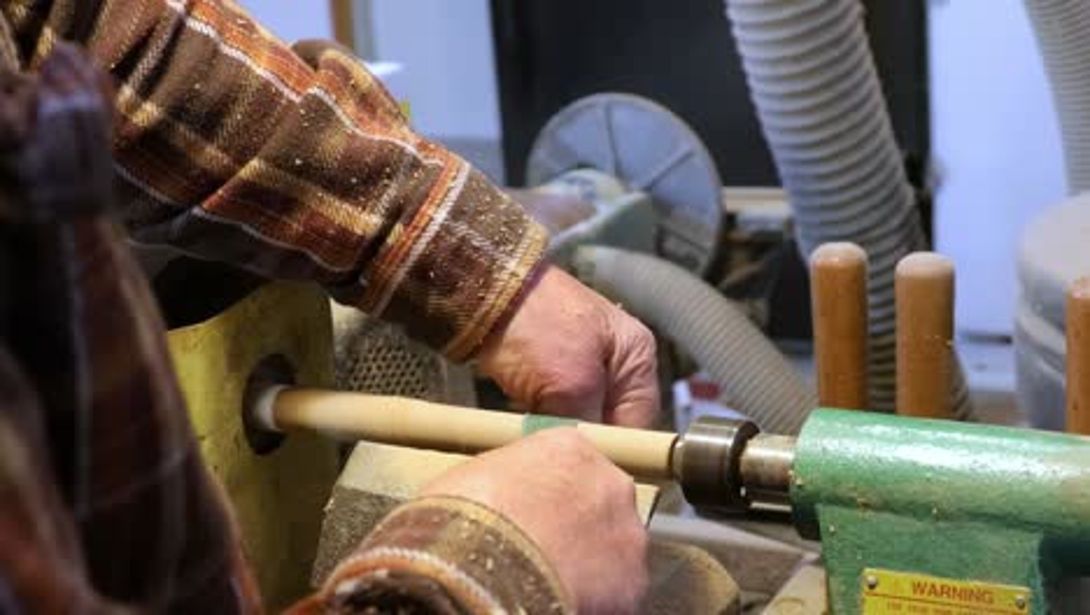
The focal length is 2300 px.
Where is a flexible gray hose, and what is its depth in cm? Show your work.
Position in the image: (704, 334)
Opposite edges: (581, 248), (807, 415)
Apparent span = √((807 − 581)² + (415 − 248)²) = 281 px
Physical span ≈ 29.8 cm
Distance = focal length × physical span / apparent span = 2300 × 29.8 / 281 = 243.9 cm
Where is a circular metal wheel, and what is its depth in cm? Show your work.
Position in the image: (641, 166)
Opposite edges: (562, 110), (720, 224)
Apparent span = √((720 − 562)² + (224 − 110)²) = 195 px
Physical span ≈ 23.9 cm
Distance = focal length × physical span / apparent span = 2300 × 23.9 / 195 = 281.9 cm
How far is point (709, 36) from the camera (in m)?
3.067
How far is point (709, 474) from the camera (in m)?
1.520
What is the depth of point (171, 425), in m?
1.136
